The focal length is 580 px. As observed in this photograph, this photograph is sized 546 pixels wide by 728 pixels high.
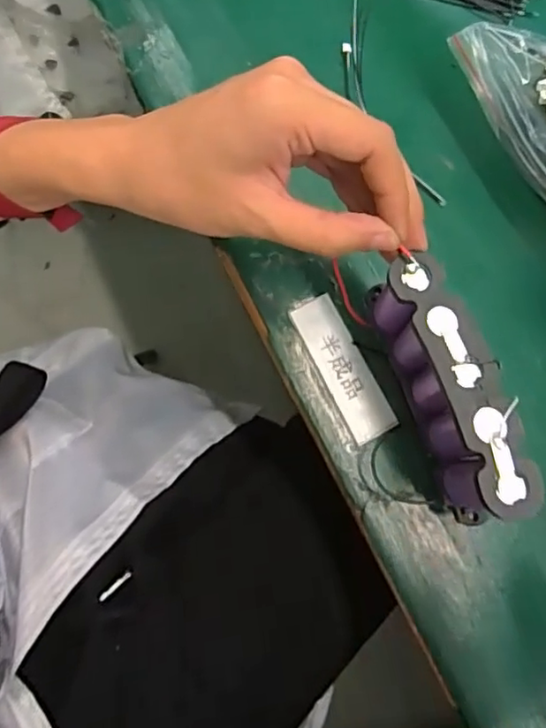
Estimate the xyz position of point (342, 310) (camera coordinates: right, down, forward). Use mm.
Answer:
(42, -37, 344)

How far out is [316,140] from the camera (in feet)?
0.694

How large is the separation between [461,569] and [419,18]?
34.9 cm

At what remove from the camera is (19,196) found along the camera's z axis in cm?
28.1

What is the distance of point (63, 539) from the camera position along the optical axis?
43.4 cm

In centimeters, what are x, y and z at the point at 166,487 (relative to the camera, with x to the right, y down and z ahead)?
(-7.6, 7.7, 46.9)

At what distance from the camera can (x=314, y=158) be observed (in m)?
0.255

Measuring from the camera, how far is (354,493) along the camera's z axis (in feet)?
1.104

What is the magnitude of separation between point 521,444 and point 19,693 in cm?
33.0

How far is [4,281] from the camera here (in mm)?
1194

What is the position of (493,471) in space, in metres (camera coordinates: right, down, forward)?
(0.086, 0.035, 0.242)

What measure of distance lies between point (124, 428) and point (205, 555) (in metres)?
0.127

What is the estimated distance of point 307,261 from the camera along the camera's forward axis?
34.6 centimetres

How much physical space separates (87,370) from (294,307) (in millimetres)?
292

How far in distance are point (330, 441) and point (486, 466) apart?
0.108 meters

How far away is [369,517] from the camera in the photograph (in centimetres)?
33.6

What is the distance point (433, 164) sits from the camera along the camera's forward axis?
36.0cm
